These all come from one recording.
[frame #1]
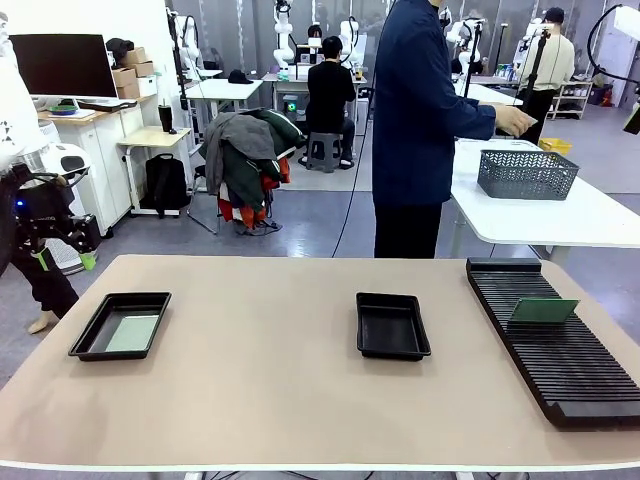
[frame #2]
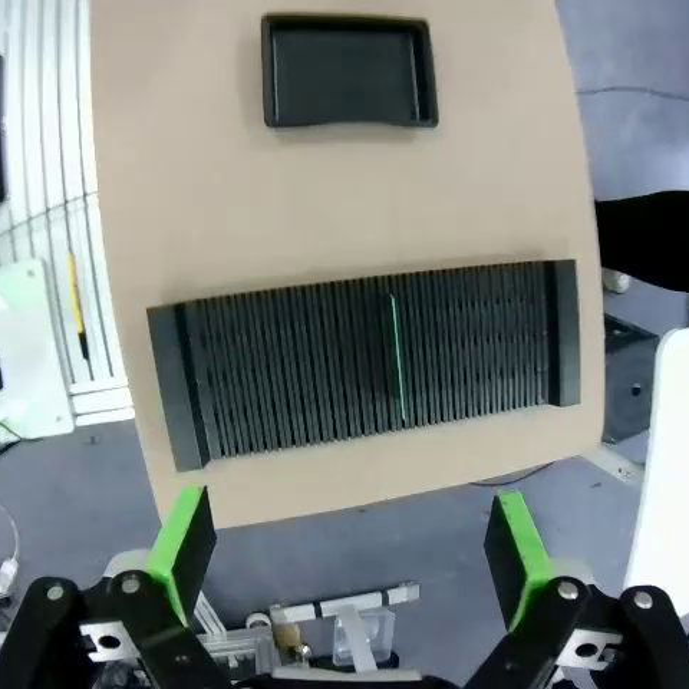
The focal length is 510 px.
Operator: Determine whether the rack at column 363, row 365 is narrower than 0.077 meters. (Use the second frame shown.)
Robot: no
